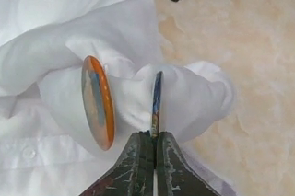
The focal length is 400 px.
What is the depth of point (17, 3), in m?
0.424
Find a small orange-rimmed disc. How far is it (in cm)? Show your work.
Location: (98, 101)
Edges: (89, 56), (106, 149)
Span in the image = √((106 − 89)² + (149 − 56)²) = 95 px
True span ≈ 4.3 cm
Depth = focal length × true span / span in the image = 400 × 4.3 / 95 = 18.1 cm
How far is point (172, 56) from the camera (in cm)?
47.4
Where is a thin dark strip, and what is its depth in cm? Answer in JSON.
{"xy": [156, 101], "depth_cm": 15.7}
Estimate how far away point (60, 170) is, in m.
0.382
